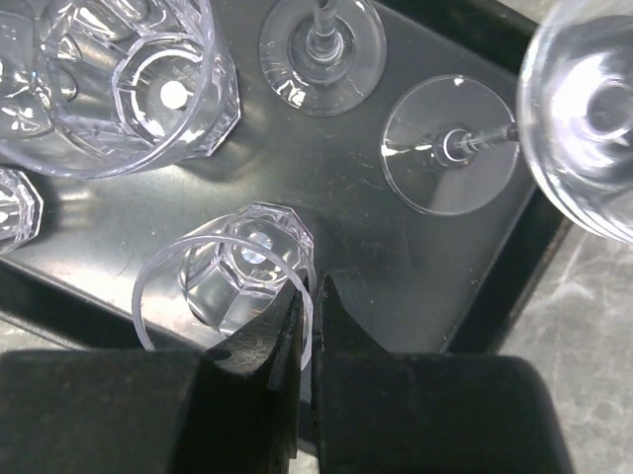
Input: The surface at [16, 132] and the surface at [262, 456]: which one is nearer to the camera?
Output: The surface at [262, 456] is nearer.
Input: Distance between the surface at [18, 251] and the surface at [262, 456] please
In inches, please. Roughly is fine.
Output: Roughly 9 inches.
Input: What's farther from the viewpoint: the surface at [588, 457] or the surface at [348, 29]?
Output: The surface at [588, 457] sits farther back.
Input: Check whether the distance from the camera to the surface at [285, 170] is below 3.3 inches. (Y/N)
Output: N
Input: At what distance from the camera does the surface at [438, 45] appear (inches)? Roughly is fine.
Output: It's about 8 inches away.
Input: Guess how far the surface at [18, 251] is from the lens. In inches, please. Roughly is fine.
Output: It's about 8 inches away.
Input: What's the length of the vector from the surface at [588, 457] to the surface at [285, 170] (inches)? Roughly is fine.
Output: Straight line: 10 inches.
